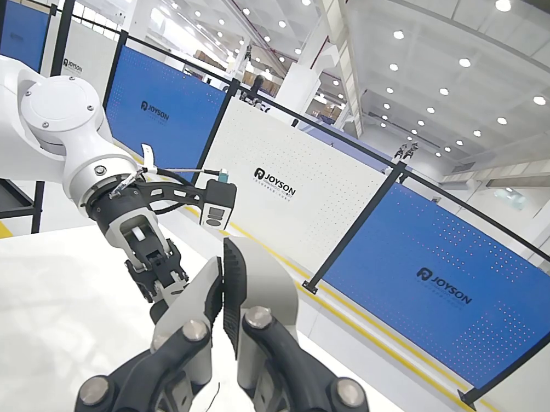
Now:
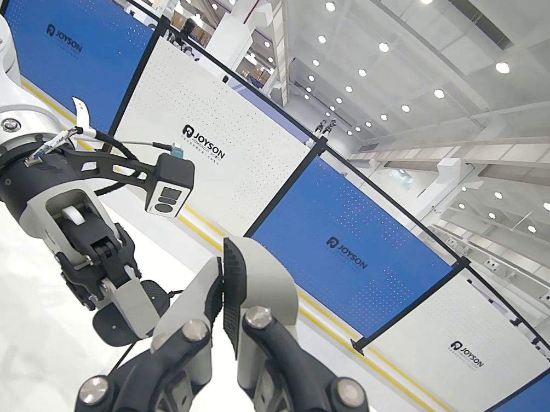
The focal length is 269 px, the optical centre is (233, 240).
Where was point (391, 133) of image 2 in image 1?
[489, 149]
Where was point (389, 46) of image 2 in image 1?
[470, 60]
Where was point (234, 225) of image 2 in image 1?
[309, 259]
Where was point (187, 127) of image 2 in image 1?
[258, 170]
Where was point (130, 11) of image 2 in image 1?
[207, 79]
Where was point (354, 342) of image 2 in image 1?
[462, 394]
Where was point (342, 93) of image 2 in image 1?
[423, 116]
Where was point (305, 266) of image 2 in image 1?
[392, 304]
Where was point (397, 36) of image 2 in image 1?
[478, 49]
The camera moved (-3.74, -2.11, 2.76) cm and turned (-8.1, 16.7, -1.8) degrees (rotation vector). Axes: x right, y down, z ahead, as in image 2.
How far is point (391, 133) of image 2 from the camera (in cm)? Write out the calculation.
Match in image 1: (489, 149)
Lens distortion: too large to triangulate
Estimated depth ≈ 635.4 cm
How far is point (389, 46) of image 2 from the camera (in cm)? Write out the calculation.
Match in image 1: (470, 60)
Lens distortion: too large to triangulate
Estimated depth ≈ 431.4 cm
